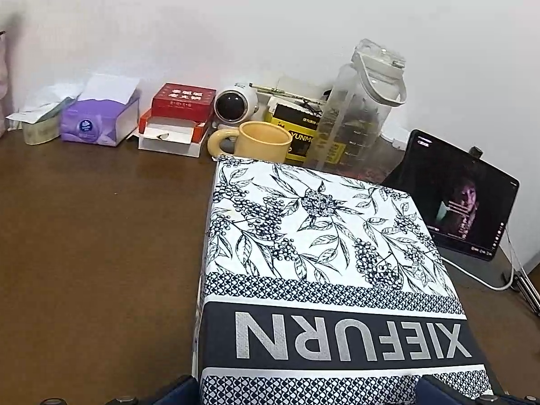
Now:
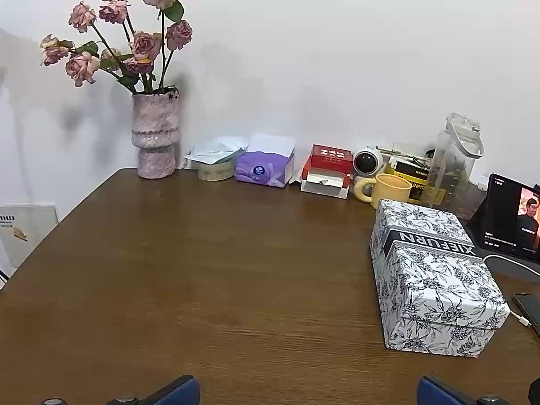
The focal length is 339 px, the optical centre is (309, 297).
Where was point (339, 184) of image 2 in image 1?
[186, 137]
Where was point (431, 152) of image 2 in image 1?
[328, 93]
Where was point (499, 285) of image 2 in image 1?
hidden
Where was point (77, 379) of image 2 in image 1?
out of view
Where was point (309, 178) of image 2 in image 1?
[146, 131]
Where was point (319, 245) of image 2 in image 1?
[128, 244]
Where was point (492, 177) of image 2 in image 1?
[414, 134]
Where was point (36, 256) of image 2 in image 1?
out of view
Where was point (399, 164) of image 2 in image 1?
[279, 108]
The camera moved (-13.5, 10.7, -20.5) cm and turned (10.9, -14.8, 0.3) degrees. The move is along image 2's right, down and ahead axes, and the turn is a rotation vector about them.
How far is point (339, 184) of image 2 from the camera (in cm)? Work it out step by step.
Same point in image 1: (186, 137)
Lens distortion: too large to triangulate
Depth ≈ 75.7 cm
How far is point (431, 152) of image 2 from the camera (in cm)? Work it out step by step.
Same point in image 1: (328, 93)
Lens distortion: too large to triangulate
Depth ≈ 79.9 cm
